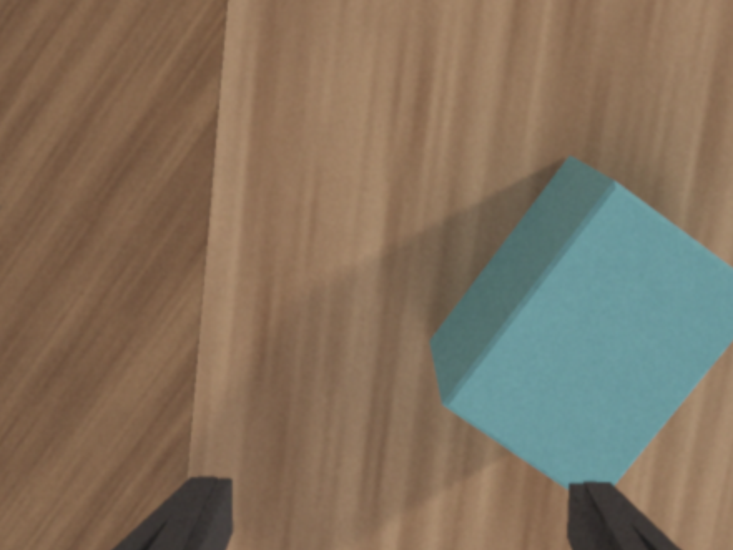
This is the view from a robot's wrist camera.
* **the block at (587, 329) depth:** 20 cm
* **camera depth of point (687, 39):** 23 cm
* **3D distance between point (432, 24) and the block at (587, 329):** 9 cm
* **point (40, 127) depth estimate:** 24 cm
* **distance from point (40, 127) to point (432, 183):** 10 cm
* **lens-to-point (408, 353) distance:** 25 cm
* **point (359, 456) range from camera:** 26 cm
